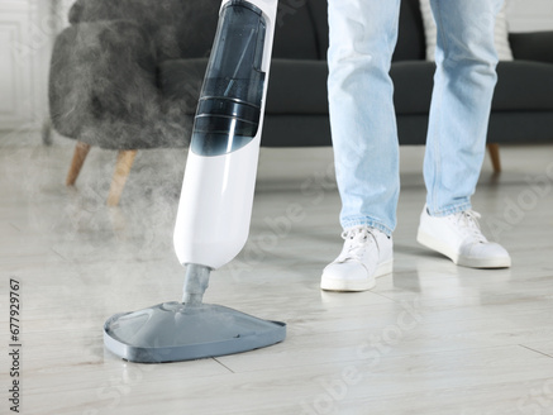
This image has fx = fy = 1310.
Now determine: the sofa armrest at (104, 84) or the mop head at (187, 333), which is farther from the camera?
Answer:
sofa armrest
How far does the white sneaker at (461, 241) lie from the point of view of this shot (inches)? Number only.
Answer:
123.3
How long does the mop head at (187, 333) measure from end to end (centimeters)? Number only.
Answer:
32.5
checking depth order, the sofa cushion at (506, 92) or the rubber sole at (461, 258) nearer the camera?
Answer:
rubber sole
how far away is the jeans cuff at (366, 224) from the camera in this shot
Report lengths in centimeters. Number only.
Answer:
296.7
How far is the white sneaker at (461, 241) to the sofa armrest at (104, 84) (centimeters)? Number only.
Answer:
144.8
